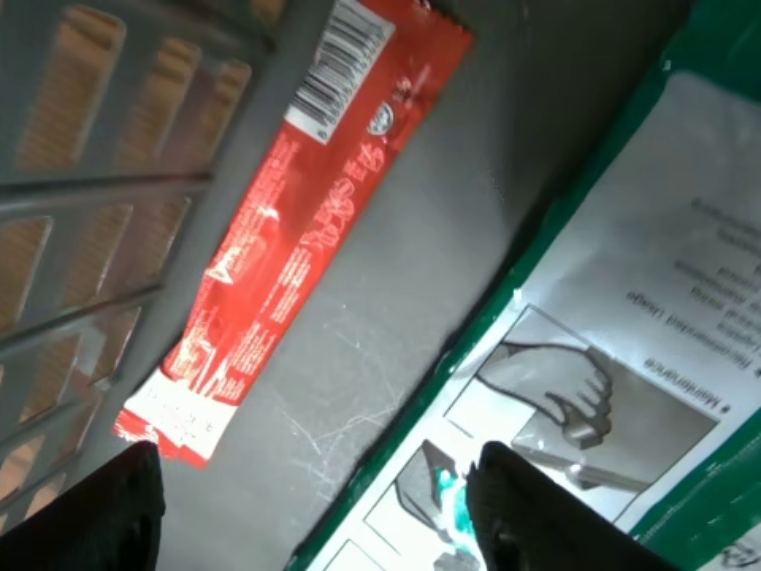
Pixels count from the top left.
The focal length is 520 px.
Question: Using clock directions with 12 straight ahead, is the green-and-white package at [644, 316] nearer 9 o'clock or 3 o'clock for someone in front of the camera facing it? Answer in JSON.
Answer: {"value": "9 o'clock"}

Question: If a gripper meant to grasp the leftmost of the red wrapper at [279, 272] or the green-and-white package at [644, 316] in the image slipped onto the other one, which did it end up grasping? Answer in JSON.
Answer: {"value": "the green-and-white package"}

